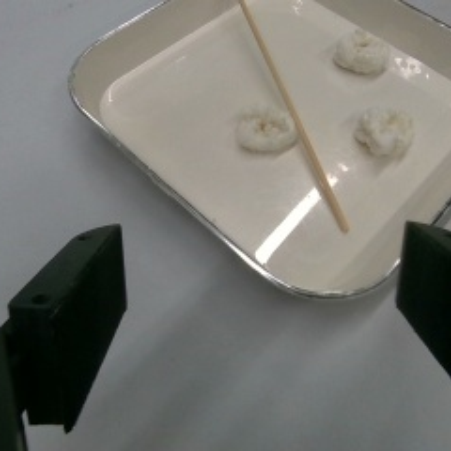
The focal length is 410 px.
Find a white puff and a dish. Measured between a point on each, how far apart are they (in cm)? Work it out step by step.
White puff: pixel (361, 49), depth ≈ 18.5 cm
Dish: pixel (166, 79), depth ≈ 18.8 cm
Offset across the image ≈ 9.0 cm
Depth offset = 18.8 - 18.5 = 0.3 cm
Total distance = √(offset across the image² + depth offset²) = √(9.0² + 0.3²) = 9.0 cm
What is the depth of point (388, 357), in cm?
13.4
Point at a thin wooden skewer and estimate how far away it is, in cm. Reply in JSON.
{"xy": [326, 188], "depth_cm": 16.0}
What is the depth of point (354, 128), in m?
0.177
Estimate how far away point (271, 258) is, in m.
0.148
